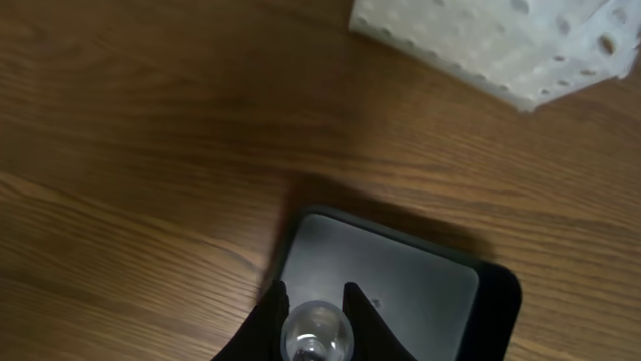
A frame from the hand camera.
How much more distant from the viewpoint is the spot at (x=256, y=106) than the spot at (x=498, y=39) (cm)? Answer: 5.9
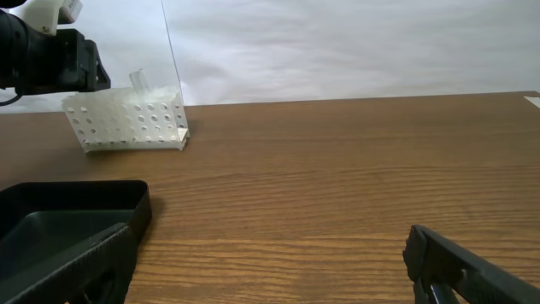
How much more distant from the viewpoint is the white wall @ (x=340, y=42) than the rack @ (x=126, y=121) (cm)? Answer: 10.8
